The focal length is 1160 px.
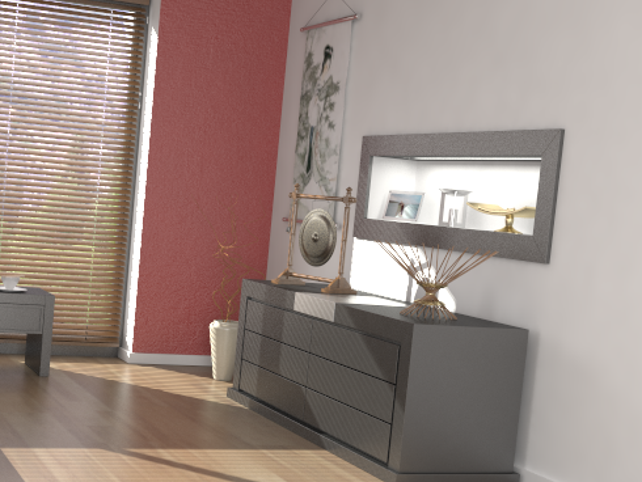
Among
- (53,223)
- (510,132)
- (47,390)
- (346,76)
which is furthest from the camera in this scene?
(53,223)

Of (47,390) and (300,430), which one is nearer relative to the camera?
(300,430)

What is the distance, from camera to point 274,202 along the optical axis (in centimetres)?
693

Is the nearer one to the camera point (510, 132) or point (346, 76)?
point (510, 132)

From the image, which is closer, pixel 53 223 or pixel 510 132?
pixel 510 132

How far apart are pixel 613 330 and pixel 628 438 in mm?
377

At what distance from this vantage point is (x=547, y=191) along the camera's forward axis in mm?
4542

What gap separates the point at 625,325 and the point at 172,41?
3.44m

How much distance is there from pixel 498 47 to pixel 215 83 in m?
2.24

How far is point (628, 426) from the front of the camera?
4.06 m

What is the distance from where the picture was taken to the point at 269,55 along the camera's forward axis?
22.5 feet

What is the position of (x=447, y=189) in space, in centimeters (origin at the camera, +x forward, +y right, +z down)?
(536, 57, -23)

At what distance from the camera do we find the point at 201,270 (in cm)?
678

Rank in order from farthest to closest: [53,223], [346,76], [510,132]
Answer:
[53,223] > [346,76] > [510,132]

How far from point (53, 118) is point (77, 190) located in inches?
17.5

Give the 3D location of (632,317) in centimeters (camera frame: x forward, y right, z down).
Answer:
(409, 106, 27)

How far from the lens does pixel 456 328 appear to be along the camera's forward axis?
4.36 m

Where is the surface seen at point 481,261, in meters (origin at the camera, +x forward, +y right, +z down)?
(4.57, 0.61, 0.08)

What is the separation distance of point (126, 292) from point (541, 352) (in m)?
3.03

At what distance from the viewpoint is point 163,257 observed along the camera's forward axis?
21.9 feet

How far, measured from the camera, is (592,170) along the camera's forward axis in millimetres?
4341

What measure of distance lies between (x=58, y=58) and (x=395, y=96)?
81.5 inches

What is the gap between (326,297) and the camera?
5.06 meters
